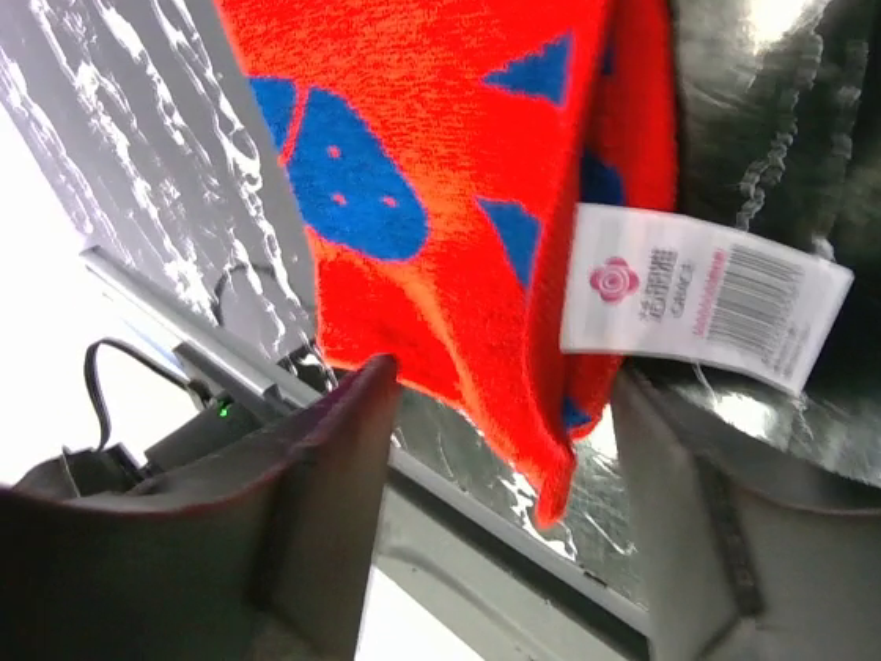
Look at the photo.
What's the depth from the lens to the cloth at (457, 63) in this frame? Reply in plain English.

12.2 cm, roughly.

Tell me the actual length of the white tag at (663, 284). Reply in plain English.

About 4.8 cm, I think.

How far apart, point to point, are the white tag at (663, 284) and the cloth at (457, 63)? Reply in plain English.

The distance is about 5.9 cm.

